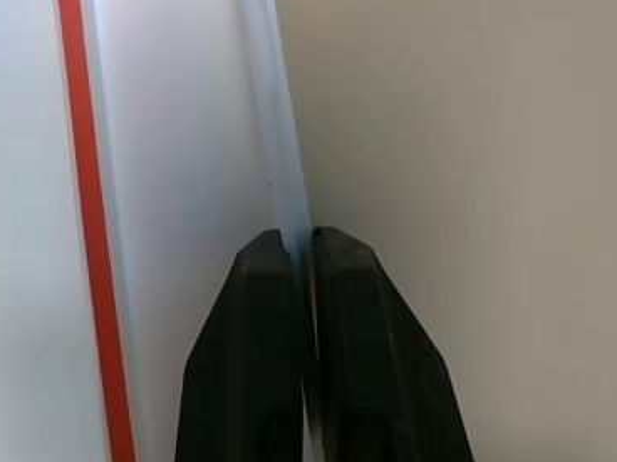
<question>How far is the point at (364, 216) away from the tan table seen at (552, 76)?</question>
<answer>Around 1.8 inches.</answer>
<question>Tell me the distance from the viewpoint to the tan table seen at (552, 76).</question>
<answer>Close to 5.3 inches.</answer>
<question>Give me the range from the camera to the point at (10, 66).</question>
<answer>Estimated at 5.3 inches.</answer>
<question>Distance of the point at (364, 216) from the lens?</question>
<answer>Around 5.4 inches.</answer>
